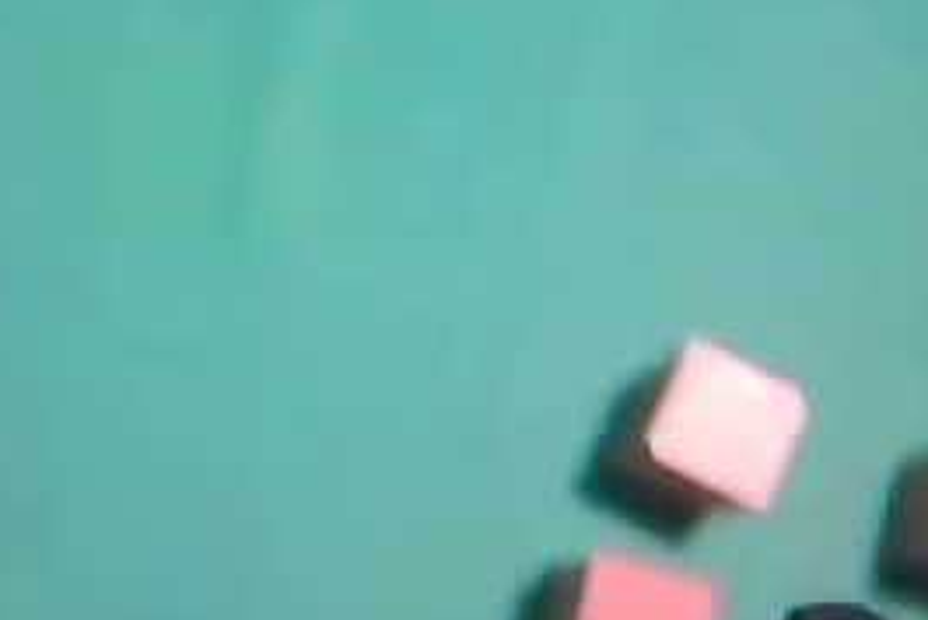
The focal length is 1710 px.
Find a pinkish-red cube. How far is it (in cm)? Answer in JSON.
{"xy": [719, 439], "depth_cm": 39.5}
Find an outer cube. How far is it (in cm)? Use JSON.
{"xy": [632, 618], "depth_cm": 38.7}
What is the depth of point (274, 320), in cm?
42.4
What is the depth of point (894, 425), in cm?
44.3
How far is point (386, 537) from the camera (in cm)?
41.2
